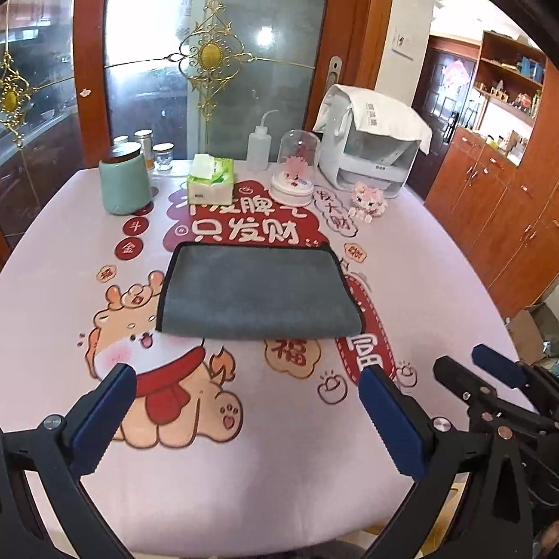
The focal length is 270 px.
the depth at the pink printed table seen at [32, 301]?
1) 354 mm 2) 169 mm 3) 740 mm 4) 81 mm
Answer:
1
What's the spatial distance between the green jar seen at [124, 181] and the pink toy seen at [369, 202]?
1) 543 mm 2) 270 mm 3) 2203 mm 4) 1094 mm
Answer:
1
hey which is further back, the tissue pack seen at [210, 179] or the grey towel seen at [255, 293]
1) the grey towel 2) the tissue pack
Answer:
2
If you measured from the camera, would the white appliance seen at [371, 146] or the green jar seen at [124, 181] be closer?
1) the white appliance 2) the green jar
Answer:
2
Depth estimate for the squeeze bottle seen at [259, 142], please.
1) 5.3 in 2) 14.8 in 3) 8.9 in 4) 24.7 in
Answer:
4
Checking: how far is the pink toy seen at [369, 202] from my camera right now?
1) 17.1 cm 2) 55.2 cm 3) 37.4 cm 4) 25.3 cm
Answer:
2
